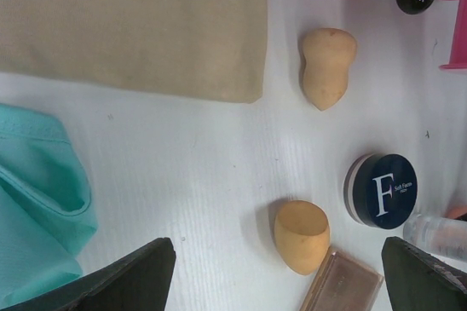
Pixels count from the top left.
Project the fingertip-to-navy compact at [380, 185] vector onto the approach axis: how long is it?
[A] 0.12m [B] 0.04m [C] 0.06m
[A] 0.12m
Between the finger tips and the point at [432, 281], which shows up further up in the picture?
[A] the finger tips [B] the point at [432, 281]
[A] the finger tips
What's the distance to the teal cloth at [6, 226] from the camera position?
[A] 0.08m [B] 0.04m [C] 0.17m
[C] 0.17m
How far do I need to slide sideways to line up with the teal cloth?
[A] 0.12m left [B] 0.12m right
[A] 0.12m left
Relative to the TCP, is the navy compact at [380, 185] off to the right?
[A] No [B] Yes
[B] Yes
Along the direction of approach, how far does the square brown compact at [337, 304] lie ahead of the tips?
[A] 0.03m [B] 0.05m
[B] 0.05m
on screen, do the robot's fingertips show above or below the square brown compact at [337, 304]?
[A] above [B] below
[A] above
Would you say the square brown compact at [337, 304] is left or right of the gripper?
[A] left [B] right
[B] right
